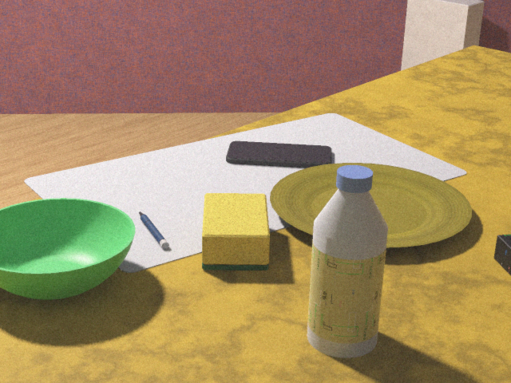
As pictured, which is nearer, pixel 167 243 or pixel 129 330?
pixel 129 330

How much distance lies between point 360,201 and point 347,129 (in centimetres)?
58.7

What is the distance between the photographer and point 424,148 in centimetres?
125.0

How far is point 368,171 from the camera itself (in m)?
0.737

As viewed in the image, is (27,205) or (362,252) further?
(27,205)

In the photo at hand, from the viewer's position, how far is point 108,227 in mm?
919

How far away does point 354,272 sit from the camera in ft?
2.423

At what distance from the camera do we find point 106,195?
1072 millimetres

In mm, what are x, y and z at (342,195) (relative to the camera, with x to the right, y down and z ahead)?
(73, 4, 734)

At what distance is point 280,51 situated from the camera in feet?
12.409

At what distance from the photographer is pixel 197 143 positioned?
1240 mm

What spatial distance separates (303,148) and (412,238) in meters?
0.296

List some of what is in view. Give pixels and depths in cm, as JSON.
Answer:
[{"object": "plate", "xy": [394, 191], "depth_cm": 109.5}, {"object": "sponge", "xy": [235, 232], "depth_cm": 89.8}]

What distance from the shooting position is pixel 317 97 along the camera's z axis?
3.885 metres

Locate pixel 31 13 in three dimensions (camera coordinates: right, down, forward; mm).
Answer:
(-923, -732, 3616)

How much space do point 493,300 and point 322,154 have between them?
0.386 metres

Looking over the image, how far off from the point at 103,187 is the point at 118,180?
2.8 cm

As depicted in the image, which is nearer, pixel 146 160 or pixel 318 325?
pixel 318 325
